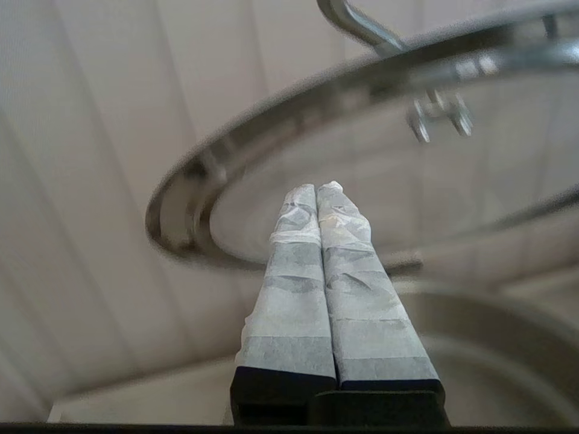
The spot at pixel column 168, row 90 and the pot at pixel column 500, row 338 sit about 0.37 m from each other.
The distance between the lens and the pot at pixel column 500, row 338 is 0.36 m.
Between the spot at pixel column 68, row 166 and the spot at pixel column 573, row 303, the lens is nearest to the spot at pixel column 68, row 166.
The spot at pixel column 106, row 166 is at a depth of 0.35 m.
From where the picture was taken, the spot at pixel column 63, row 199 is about 0.36 m away.
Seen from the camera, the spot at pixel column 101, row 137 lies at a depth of 0.34 m.
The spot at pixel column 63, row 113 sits 0.32 m from the camera.
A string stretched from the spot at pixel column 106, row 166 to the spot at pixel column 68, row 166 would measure 0.03 m.
